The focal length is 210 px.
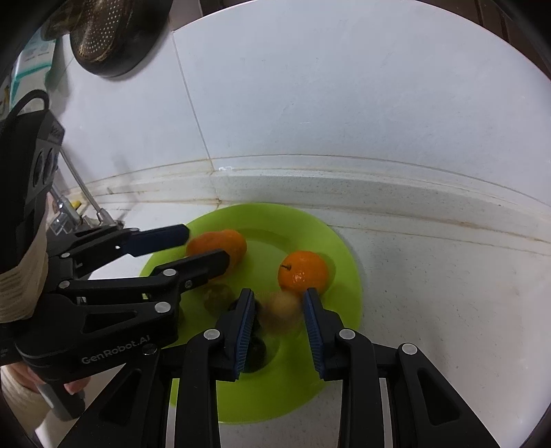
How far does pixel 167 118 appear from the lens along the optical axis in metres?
0.221

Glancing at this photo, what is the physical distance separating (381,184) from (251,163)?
0.506 ft

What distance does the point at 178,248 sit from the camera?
0.714 ft

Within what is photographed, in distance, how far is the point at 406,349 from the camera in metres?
0.061

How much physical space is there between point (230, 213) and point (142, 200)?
23.6cm

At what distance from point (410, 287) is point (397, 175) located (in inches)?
4.69

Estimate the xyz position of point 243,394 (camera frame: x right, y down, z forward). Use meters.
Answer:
(-0.024, 0.109, 0.116)

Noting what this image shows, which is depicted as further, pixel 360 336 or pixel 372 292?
pixel 372 292

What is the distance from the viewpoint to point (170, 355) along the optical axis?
0.064m

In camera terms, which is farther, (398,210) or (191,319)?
(398,210)

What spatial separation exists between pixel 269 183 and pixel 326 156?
0.245 feet

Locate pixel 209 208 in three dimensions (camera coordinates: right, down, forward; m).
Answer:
(-0.098, -0.040, 0.289)

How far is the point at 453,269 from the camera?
16.2 cm

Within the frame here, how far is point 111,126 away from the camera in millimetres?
242

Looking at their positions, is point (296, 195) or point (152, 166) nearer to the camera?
point (296, 195)

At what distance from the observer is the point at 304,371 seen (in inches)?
4.77

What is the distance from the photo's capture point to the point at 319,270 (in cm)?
15.1

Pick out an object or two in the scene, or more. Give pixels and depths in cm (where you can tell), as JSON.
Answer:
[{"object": "dark colander", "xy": [110, 31]}, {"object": "lime green plate", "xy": [344, 261], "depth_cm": 17.2}, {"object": "blurred brownish fruit", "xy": [282, 308]}]
